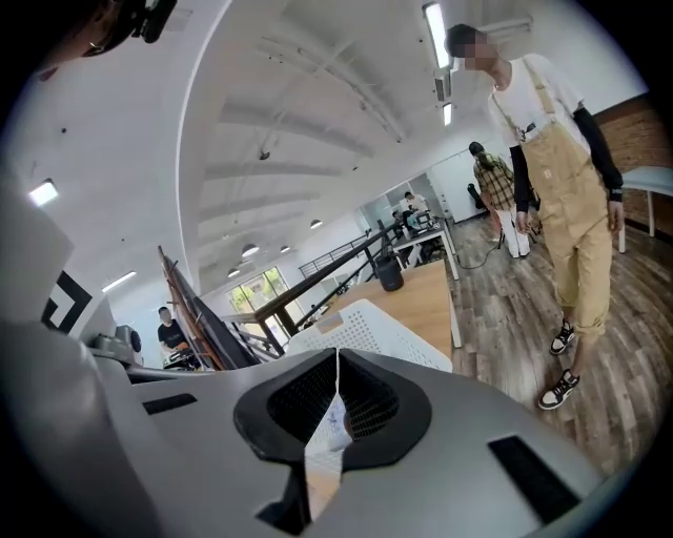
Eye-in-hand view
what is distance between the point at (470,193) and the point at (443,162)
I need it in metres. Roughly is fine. 1.33 metres
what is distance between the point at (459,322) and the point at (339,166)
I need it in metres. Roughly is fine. 5.69 metres
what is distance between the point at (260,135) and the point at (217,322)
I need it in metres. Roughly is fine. 3.14 metres
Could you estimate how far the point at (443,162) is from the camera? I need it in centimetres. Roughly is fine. 394 centimetres
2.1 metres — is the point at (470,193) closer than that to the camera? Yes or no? No
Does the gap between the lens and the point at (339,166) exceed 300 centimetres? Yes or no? Yes
